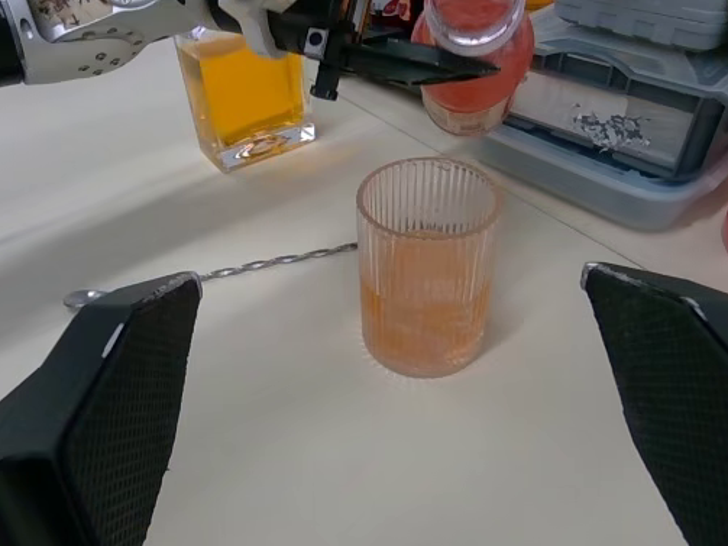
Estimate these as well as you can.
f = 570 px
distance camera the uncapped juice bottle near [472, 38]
about 10.1 inches

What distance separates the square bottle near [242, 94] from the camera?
about 16.6 inches

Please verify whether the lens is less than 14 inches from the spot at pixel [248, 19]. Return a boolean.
true

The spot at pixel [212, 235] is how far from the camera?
about 15.2 inches

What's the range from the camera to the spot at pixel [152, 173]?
about 17.6 inches

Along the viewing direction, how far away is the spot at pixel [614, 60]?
about 14.1 inches

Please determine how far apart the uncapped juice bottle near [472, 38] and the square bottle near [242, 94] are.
about 8.6 inches

